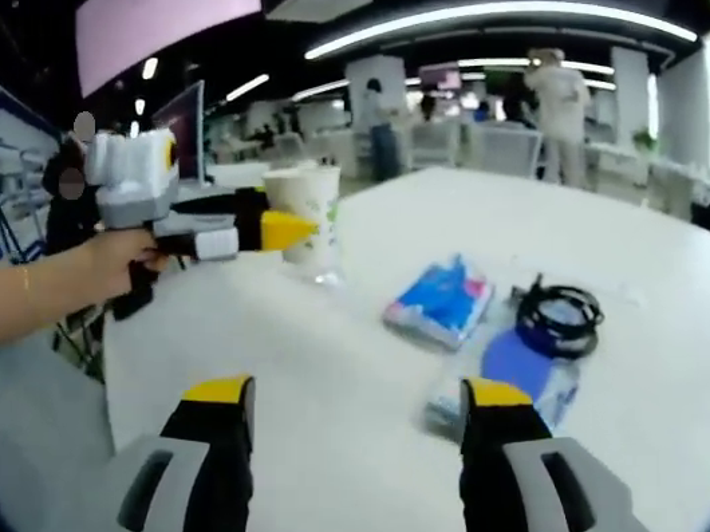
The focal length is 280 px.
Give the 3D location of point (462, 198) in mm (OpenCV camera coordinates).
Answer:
(278, -171, 681)

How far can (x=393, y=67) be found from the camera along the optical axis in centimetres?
442.0

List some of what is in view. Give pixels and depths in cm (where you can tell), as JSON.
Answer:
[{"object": "blue tissue pack", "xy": [437, 302], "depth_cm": 32.2}, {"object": "white table", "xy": [314, 371], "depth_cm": 27.7}, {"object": "black coiled cable", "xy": [560, 316]}]

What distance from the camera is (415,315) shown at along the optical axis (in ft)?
0.947

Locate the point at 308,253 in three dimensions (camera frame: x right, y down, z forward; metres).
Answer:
(-0.040, -0.010, 0.246)

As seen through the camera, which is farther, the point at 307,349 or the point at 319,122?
the point at 319,122

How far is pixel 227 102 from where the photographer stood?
15.256 feet

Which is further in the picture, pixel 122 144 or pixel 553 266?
pixel 553 266

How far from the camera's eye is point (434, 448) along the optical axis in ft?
0.613

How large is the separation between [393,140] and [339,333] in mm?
3338

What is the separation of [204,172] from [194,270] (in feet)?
0.687

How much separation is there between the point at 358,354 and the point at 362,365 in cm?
1.6

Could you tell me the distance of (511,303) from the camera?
0.973ft

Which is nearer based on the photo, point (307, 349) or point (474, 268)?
point (307, 349)

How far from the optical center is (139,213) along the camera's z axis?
0.527 feet

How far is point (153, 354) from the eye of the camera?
30.6cm

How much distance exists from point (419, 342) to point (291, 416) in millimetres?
154

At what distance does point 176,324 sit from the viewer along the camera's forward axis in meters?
0.364
